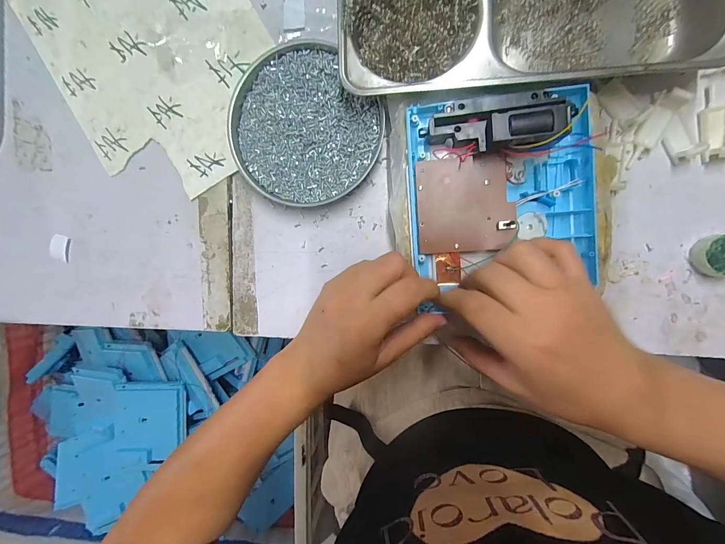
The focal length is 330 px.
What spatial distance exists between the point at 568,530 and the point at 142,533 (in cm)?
29.1

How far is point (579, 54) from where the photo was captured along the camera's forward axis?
26.8cm

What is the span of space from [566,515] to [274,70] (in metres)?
0.381

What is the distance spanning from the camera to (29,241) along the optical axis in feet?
1.148

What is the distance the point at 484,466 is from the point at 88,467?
2.632ft

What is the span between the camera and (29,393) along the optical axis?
0.851m

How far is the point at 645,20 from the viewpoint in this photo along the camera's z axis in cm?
26.1

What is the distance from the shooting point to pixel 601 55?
0.870 ft

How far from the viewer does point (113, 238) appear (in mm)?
344

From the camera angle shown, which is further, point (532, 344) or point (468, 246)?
point (468, 246)

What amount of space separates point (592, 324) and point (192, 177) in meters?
0.352

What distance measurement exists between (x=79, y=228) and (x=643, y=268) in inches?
21.44

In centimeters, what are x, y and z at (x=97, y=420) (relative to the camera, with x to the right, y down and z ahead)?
(-55.4, 31.0, 68.6)

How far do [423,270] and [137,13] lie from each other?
0.368 m

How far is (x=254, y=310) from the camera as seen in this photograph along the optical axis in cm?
33.0

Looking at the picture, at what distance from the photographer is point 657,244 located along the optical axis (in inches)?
10.91

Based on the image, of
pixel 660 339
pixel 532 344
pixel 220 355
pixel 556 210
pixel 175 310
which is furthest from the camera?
pixel 220 355

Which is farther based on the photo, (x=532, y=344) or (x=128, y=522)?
(x=128, y=522)

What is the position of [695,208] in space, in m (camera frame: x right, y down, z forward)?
(0.276, -0.052, 0.274)

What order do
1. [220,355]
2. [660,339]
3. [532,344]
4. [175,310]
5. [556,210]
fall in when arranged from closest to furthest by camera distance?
1. [532,344]
2. [556,210]
3. [660,339]
4. [175,310]
5. [220,355]

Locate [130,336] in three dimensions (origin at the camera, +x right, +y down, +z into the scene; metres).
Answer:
(-0.518, 0.143, 0.733)

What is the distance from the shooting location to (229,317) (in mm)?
330

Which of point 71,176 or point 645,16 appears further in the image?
point 71,176
